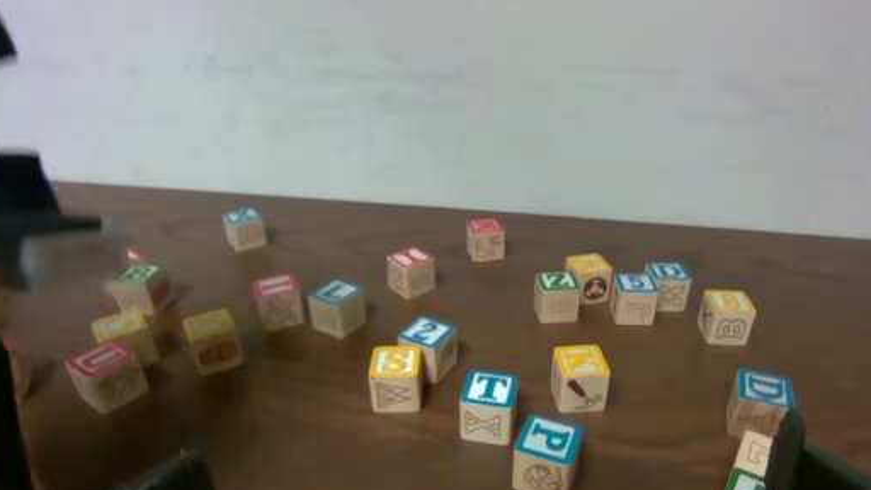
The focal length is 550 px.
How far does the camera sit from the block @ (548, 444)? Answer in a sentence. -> The range from the camera to the block @ (548, 444) is 28.1 centimetres.
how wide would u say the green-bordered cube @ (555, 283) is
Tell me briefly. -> Edge to edge, the green-bordered cube @ (555, 283) spans 3.4 centimetres.
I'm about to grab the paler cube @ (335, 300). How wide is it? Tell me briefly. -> The paler cube @ (335, 300) is approximately 3.9 centimetres in width.
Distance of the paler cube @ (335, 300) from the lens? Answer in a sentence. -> The camera sees the paler cube @ (335, 300) at a depth of 39.9 centimetres.
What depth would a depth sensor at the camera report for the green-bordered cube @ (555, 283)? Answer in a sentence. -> From the look of it, the green-bordered cube @ (555, 283) is 42.2 centimetres from the camera.
